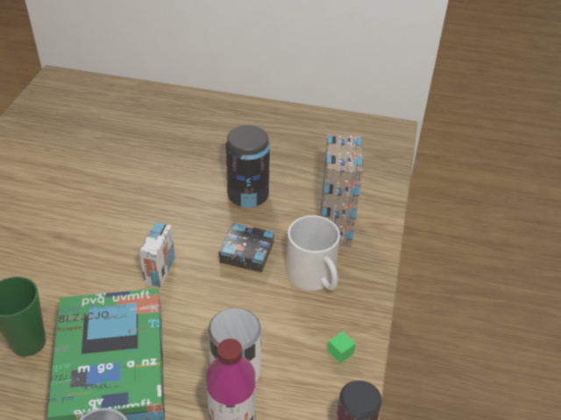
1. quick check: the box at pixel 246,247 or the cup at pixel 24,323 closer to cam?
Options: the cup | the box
the cup
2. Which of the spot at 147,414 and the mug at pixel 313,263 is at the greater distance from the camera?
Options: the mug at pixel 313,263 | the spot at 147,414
the mug at pixel 313,263
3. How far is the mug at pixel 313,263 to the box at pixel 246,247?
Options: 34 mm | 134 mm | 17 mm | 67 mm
134 mm
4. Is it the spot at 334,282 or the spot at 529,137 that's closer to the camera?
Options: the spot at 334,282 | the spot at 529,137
the spot at 334,282
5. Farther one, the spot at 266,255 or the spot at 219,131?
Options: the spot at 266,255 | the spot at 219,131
the spot at 219,131
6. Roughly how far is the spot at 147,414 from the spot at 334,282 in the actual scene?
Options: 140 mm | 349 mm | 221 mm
349 mm
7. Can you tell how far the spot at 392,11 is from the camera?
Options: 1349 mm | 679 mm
1349 mm
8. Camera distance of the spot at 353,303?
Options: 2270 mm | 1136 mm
1136 mm
